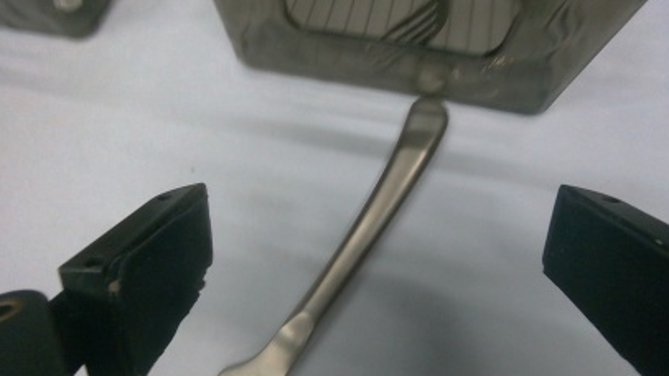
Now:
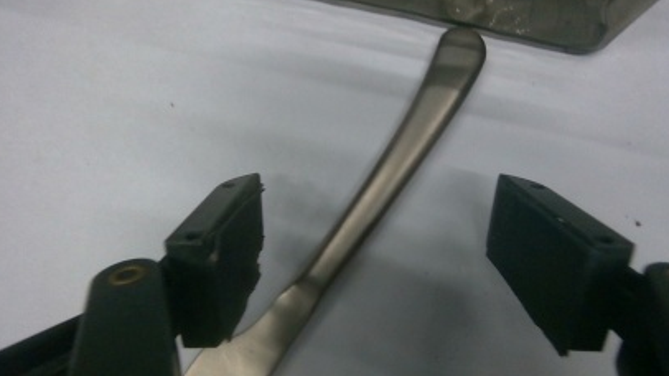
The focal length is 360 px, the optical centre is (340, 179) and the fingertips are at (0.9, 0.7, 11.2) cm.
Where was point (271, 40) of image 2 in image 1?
[271, 113]
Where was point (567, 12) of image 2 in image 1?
[515, 82]
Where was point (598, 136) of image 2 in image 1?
[547, 183]
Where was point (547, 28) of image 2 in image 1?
[499, 96]
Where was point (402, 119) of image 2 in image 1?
[381, 176]
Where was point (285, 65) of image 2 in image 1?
[283, 132]
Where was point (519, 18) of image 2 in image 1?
[475, 89]
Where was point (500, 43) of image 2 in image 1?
[461, 109]
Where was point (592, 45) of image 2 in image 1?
[536, 108]
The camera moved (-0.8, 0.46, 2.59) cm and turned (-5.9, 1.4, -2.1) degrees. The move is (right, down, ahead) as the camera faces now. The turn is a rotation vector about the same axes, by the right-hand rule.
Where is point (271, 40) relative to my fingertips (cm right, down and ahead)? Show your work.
Same point in image 1: (271, 113)
Lens distortion: small
Without the rotation = (271, 113) rotated by (5.9, -1.4, 2.1) degrees = (263, 71)
Parallax in y = 71 - 40 = 31 px
Pixels from centre = 71 - 179 = -108 px
Depth = (focal length · move down - pixels from centre · move ahead) / parallax = (360 · 0.46 - (-108) · 2.59) / 31 = (165.6 - (-279.72)) / 31 = 445.32 / 31 = 14.4 cm
Right of the camera = (x - centre x) · depth / focal length = (271 - 340) · 14.4 / 360 = -2.8 cm
Down from the camera = (y - centre y) · depth / focal length = (40 - 179) · 14.4 / 360 = -5.6 cm
From the fingertips = (right, down, depth) - fingertips = (-2.8, -5.6, 14.4) - (0.9, 0.7, 11.2) = (-3.7, -6.3, 3.2) cm
Is that point where the fingertips would close? no
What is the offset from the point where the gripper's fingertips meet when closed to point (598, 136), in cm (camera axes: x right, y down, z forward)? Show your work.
Same point in image 1: (547, 183)
Lens distortion: small
Without the rotation = (547, 183) rotated by (5.9, -1.4, 2.1) degrees = (536, 153)
Parallax in x = 536 - 598 = -62 px
Pixels from centre = 536 - 340 = 196 px
Depth = (focal length · move right - pixels from centre · move ahead) / parallax = (360 · (-0.8) - 196 · 2.59) / (-62) = (-288 - 507.64) / (-62) = -795.64 / (-62) = 12.8 cm
Right of the camera = (x - centre x) · depth / focal length = (598 - 340) · 12.8 / 360 = 9.2 cm
Down from the camera = (y - centre y) · depth / focal length = (136 - 179) · 12.8 / 360 = -1.5 cm
From the fingertips = (right, down, depth) - fingertips = (9.2, -1.5, 12.8) - (0.9, 0.7, 11.2) = (8.3, -2.2, 1.6) cm
Is that point where the fingertips would close? no
